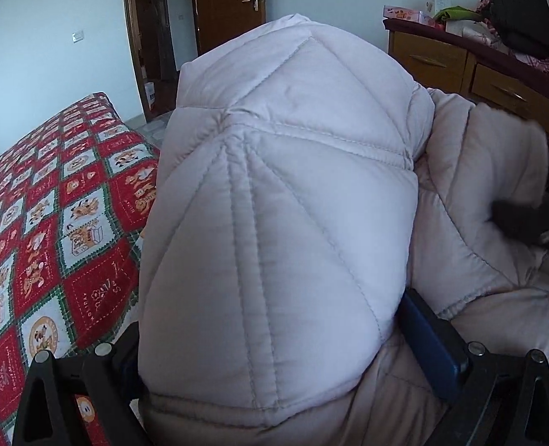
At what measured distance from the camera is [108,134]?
0.446 meters

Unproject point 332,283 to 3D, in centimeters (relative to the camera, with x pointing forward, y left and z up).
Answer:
(7.4, -1.7, -1.8)

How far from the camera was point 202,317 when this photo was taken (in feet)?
0.214

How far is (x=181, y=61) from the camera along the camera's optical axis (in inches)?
100.77

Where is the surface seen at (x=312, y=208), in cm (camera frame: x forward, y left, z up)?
(7.6, -1.1, 0.4)

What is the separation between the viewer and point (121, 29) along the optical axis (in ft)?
4.287

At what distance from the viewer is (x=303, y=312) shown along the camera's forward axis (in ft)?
0.226

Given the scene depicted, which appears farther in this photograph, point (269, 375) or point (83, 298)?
point (83, 298)

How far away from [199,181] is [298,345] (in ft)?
0.182

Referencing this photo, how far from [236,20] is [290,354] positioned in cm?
243.4

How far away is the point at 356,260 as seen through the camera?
0.082 m

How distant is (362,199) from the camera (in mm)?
86

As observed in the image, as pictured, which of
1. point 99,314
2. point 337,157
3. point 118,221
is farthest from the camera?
point 118,221

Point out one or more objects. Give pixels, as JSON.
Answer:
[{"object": "patterned bed", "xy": [34, 224]}]

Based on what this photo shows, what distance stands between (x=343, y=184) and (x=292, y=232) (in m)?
0.027

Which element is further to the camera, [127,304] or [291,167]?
[127,304]

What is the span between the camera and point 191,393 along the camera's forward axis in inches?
2.38

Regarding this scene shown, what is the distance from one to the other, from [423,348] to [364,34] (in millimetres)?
1718
